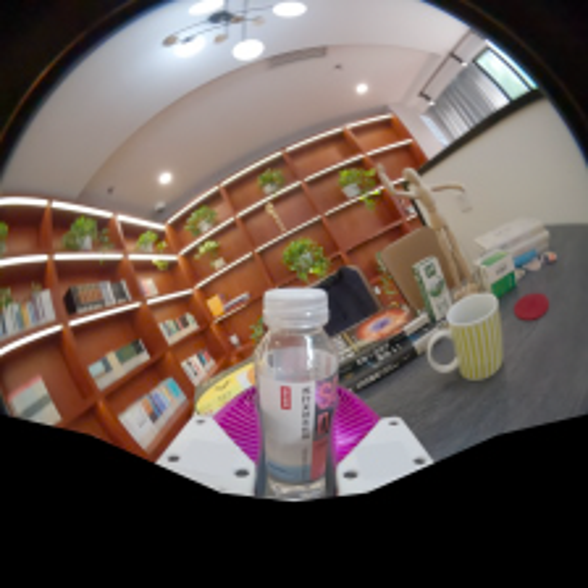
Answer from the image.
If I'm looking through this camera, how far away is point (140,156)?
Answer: 136 cm
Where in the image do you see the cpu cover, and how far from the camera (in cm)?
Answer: not found
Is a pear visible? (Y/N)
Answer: N
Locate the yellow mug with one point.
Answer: (471,337)
